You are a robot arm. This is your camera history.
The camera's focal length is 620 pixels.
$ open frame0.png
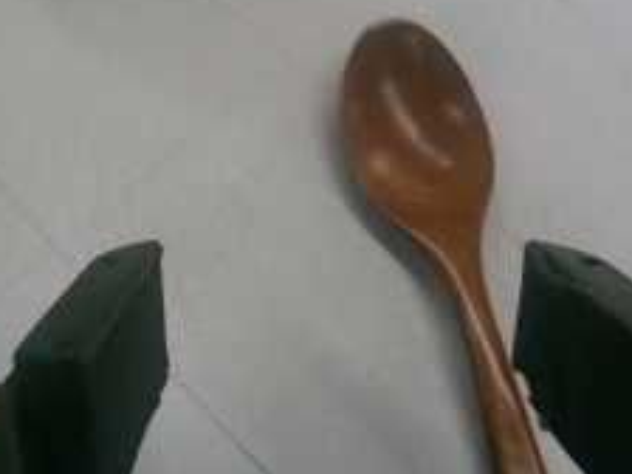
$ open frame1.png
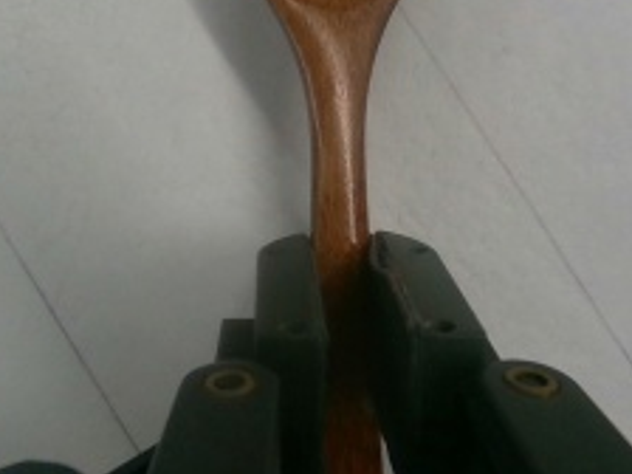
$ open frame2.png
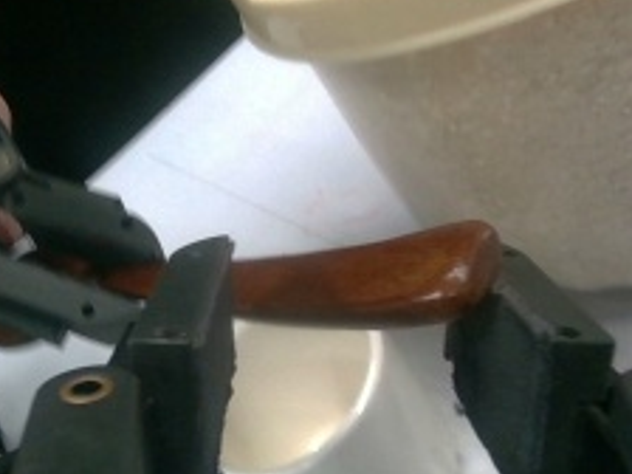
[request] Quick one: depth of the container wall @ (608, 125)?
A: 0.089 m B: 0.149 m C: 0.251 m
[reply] B: 0.149 m
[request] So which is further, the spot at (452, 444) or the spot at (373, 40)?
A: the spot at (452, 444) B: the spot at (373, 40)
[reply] A: the spot at (452, 444)
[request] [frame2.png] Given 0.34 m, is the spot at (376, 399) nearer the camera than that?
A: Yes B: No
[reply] A: Yes
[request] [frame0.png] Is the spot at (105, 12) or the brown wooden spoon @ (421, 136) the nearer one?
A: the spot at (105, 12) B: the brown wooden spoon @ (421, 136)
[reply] B: the brown wooden spoon @ (421, 136)
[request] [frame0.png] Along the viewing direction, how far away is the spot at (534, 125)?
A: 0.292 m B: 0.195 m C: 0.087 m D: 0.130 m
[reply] B: 0.195 m
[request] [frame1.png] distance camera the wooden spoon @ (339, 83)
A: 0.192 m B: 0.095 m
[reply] B: 0.095 m
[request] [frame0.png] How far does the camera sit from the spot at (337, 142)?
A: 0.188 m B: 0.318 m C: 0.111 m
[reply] A: 0.188 m
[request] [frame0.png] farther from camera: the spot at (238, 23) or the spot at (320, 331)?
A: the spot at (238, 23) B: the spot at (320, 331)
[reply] A: the spot at (238, 23)
